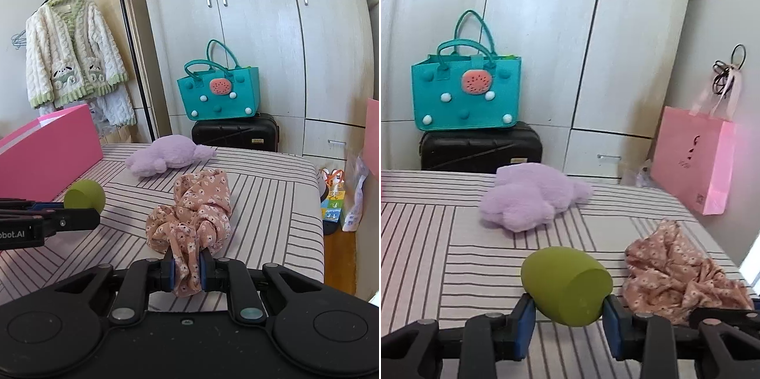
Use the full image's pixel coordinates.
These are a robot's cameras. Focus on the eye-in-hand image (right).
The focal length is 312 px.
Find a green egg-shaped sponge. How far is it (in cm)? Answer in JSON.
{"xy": [567, 286], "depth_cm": 13.4}
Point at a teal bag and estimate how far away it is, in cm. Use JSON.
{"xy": [467, 89], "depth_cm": 72.5}
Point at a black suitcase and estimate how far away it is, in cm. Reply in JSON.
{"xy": [481, 147], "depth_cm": 81.6}
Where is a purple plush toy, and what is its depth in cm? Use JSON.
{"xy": [531, 201], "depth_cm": 26.7}
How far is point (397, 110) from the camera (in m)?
0.881
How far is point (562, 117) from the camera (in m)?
1.058
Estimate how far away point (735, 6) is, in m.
0.681
